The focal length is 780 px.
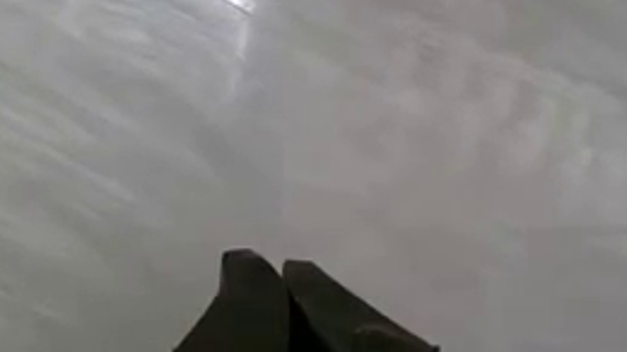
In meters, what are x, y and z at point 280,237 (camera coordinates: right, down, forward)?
(-0.007, 0.012, 0.157)

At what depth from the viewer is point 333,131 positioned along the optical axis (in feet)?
0.52

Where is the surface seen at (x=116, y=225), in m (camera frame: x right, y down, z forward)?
(-0.040, 0.010, 0.151)

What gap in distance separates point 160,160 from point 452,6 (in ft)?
0.22

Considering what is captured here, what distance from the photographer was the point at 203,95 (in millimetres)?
154

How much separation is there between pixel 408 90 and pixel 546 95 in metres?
0.03

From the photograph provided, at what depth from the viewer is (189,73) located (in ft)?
0.50

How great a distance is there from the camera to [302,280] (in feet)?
0.32

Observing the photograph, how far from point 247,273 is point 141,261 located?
6.0 centimetres

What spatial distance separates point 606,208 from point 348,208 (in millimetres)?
53

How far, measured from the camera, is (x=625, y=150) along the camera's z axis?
0.17 metres

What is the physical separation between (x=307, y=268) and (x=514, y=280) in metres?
0.08

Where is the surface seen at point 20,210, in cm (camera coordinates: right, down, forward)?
(-5.9, 0.7, 14.8)

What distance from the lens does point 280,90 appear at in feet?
0.51

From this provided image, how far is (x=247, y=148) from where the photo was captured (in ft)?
0.51

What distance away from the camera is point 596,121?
0.548ft

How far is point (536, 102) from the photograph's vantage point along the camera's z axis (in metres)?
0.17
